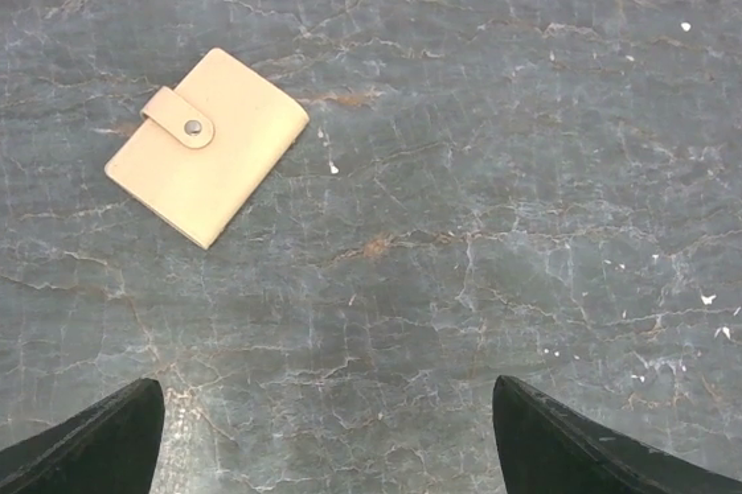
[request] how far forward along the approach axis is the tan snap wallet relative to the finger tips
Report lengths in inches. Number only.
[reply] 8.6
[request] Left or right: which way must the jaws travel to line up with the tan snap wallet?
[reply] left
